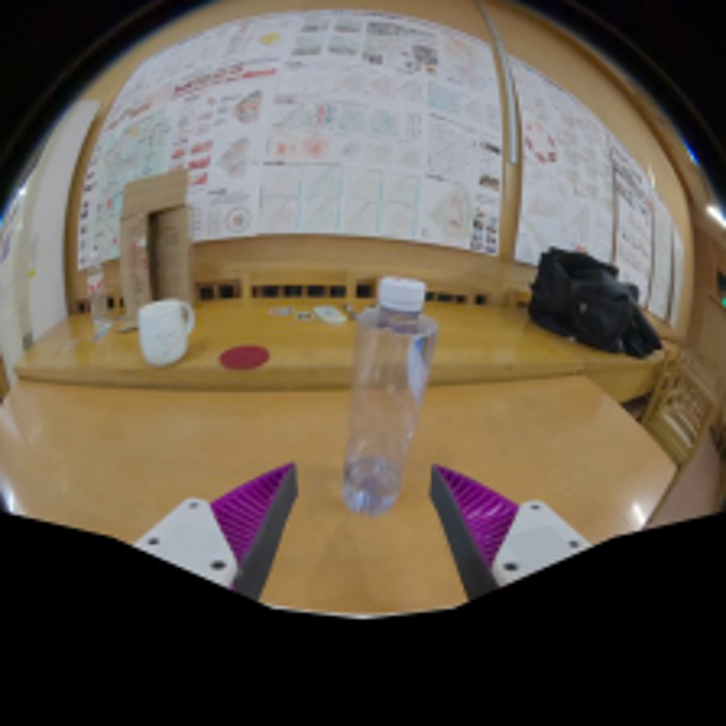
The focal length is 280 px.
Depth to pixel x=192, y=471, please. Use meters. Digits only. 0.284
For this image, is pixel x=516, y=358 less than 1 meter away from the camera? yes
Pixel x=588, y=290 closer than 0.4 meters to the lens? no
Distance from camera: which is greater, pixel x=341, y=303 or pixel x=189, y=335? pixel x=341, y=303
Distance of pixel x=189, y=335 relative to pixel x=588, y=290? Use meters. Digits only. 1.070
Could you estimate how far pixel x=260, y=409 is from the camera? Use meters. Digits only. 0.413
